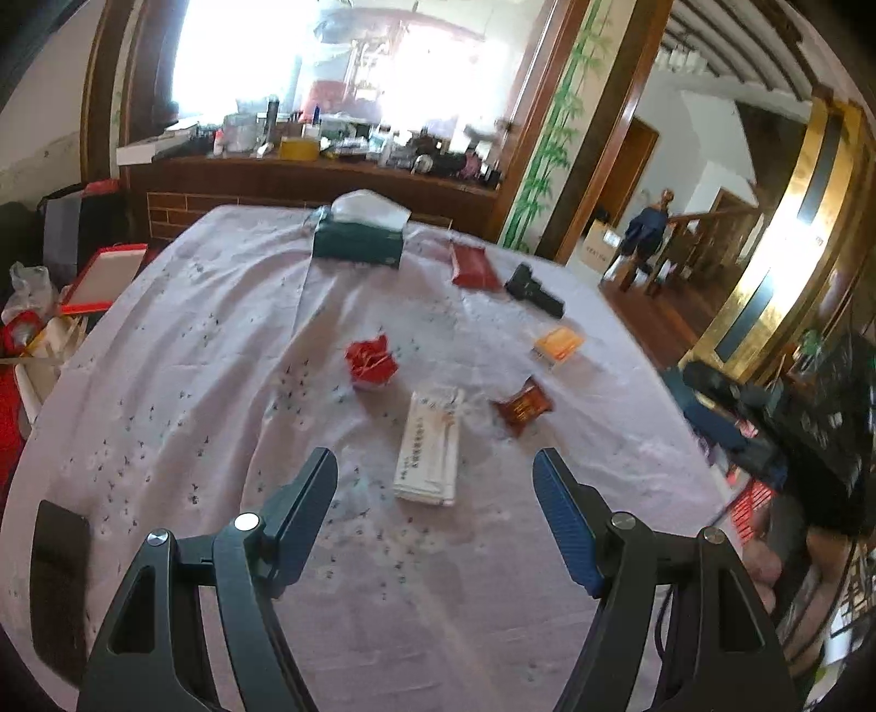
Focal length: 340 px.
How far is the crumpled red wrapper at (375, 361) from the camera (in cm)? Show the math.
True size ~ 4.6 cm
Edges: (348, 370), (392, 356)
Size in pixels = sqrt((392 - 348)**2 + (370 - 356)**2) = 46 px
Depth = focal length * true size / size in pixels = 340 * 4.6 / 46 = 34.0 cm
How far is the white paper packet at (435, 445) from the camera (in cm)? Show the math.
True size ~ 5.3 cm
Edges: (401, 442), (458, 447)
Size in pixels = sqrt((458 - 401)**2 + (447 - 442)**2) = 57 px
Depth = focal length * true size / size in pixels = 340 * 5.3 / 57 = 31.6 cm
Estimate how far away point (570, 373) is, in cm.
46.2
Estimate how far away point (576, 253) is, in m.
3.476
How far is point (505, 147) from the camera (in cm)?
80.7
